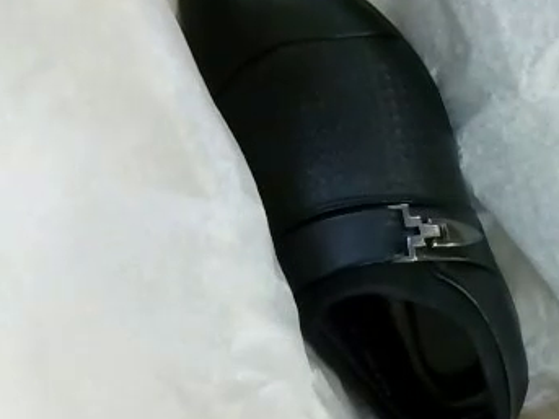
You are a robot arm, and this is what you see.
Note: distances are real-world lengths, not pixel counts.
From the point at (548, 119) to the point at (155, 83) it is 14.6 cm.
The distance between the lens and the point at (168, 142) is 19.2 cm.
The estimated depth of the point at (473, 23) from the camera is 21.0 cm.
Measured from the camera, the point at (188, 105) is 18.8 cm away.
